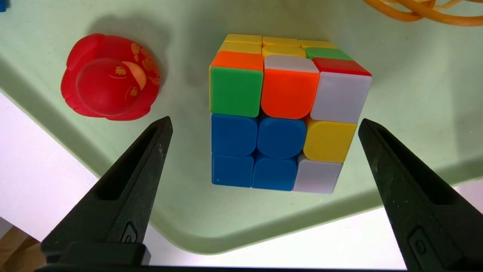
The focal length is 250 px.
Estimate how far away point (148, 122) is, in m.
0.16
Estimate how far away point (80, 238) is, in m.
0.06
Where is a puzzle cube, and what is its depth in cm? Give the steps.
Position in the image: (279, 121)
Edge pixels: (210, 107), (357, 120)
Apparent size = sqrt((357 - 210)^2 + (120 - 107)^2) = 148 px
True size: about 5.4 cm
Distance = focal length * true size / apparent size = 250 * 5.4 / 148 = 9.1 cm
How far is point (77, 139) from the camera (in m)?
0.17
